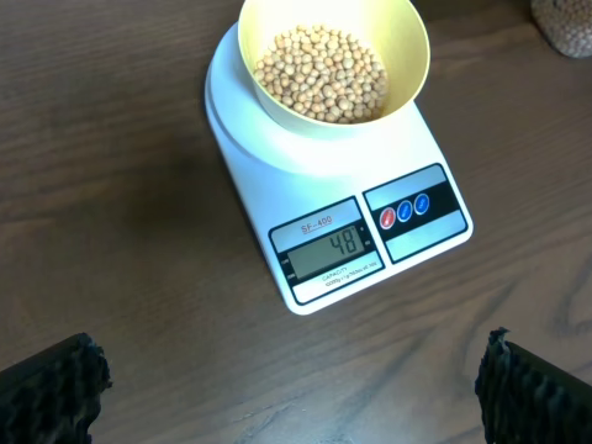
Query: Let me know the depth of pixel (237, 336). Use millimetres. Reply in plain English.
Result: Relative to the camera, pixel (237, 336) sits at a depth of 268 millimetres.
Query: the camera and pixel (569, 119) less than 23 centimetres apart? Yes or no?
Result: No.
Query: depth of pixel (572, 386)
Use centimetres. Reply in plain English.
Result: The z-distance from the camera to pixel (572, 386) is 7.1 centimetres.
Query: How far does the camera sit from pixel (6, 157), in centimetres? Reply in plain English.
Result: Pixel (6, 157) has a depth from the camera of 27.9 centimetres.
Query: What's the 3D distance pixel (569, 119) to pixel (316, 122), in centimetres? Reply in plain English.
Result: The distance from pixel (569, 119) to pixel (316, 122) is 26.5 centimetres.
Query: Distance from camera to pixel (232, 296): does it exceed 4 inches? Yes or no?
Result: Yes.
